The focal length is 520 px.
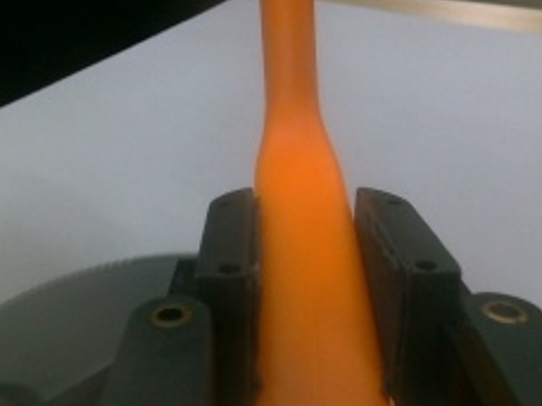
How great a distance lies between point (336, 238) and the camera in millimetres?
97

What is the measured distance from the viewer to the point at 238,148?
0.309m

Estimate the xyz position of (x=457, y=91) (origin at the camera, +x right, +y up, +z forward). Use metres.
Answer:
(0.116, 0.070, 0.324)

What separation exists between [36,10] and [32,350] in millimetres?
714

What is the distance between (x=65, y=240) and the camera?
264mm

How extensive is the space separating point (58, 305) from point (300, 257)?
0.400 feet

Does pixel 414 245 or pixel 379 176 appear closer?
pixel 414 245

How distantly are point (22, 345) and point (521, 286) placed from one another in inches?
7.27

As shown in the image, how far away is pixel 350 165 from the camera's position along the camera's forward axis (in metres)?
0.280

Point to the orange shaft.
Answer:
(303, 274)

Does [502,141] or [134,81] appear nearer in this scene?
[502,141]

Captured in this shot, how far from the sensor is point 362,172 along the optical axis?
0.896 feet

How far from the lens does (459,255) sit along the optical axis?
218mm

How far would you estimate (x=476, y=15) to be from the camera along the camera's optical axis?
462mm

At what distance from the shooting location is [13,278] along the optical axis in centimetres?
24.7

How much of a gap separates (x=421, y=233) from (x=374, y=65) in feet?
1.010

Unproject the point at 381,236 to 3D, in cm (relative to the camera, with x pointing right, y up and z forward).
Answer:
(1.9, -0.6, 8.8)

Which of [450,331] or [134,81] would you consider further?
[134,81]
